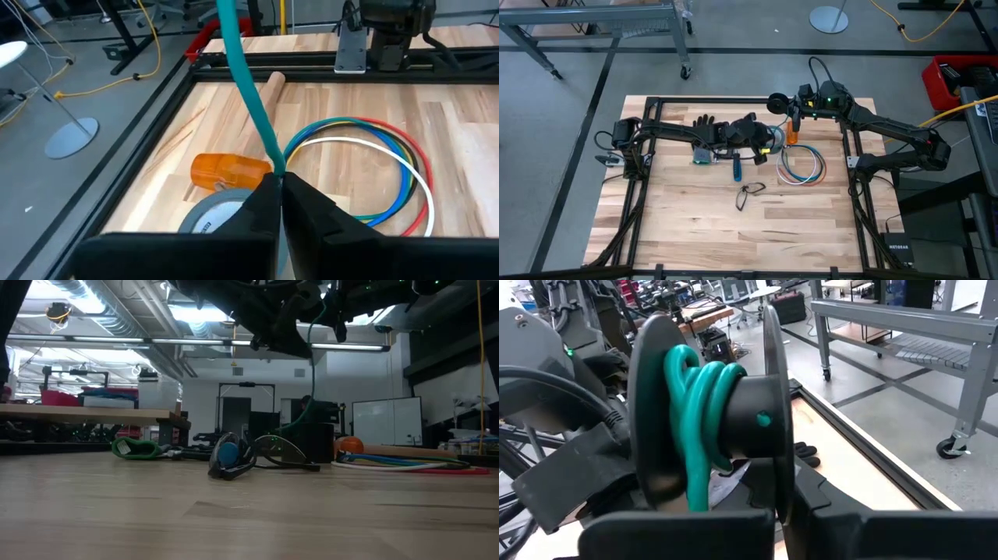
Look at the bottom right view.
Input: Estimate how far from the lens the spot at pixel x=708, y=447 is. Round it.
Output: 4 inches
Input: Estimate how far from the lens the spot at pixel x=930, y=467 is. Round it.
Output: 50 inches
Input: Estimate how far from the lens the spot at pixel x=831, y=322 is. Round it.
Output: 84 inches
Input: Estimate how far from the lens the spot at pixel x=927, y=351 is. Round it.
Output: 52 inches
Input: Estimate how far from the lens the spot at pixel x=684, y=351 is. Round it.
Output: 4 inches
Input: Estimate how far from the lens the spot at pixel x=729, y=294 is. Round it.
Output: 185 inches
